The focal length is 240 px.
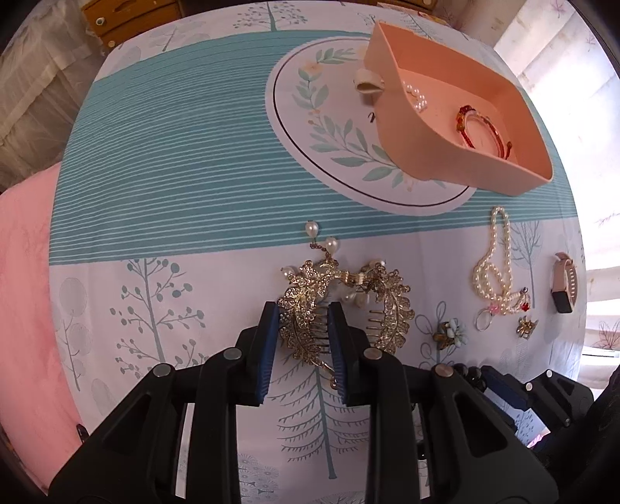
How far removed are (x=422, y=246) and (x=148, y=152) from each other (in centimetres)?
20.8

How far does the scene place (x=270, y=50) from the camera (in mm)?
168

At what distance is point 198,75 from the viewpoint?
159 millimetres

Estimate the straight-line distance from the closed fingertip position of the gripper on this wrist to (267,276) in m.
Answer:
0.026

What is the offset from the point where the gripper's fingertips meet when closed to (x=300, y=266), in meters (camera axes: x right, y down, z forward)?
(-0.001, -0.022, 0.006)

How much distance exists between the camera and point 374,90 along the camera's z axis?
13.8cm

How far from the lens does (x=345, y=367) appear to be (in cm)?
7.6

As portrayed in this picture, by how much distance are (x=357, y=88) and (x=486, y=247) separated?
153 millimetres

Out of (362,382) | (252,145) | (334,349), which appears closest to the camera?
(362,382)

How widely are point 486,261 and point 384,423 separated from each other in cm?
15.5

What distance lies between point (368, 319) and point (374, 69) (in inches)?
7.16

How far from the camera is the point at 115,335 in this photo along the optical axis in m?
0.120

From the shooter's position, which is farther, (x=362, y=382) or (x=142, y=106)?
(x=142, y=106)

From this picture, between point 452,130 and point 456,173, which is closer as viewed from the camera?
point 456,173

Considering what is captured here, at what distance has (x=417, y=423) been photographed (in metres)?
0.116

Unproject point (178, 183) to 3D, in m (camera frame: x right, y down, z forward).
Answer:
(-0.084, -0.040, 0.141)

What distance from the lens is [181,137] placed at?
0.147 metres

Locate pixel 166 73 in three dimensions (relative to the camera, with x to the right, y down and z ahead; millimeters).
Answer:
(-134, -165, 159)

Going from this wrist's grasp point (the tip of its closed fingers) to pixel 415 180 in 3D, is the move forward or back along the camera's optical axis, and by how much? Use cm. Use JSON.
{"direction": "forward", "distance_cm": 2.0}

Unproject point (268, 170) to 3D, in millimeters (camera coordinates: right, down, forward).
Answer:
(-22, -46, 146)

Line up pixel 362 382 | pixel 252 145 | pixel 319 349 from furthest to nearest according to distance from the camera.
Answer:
pixel 252 145
pixel 319 349
pixel 362 382

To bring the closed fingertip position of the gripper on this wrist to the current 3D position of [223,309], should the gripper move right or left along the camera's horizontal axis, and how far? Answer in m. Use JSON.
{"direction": "left", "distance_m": 0.046}

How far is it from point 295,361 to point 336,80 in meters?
0.209

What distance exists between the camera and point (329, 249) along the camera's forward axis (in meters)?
0.136

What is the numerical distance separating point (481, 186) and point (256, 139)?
0.178 m

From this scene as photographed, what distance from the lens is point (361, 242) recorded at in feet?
0.462

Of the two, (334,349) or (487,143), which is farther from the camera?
(487,143)
